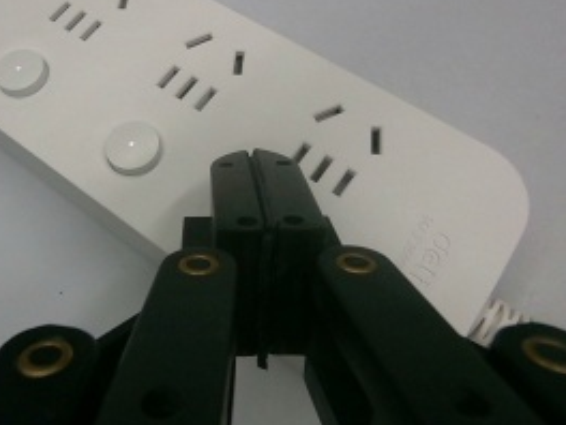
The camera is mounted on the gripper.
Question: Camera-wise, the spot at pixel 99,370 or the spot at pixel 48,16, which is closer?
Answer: spot at pixel 99,370

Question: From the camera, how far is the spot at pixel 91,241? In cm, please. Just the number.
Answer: 13.9

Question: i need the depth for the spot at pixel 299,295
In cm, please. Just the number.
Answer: 8.5

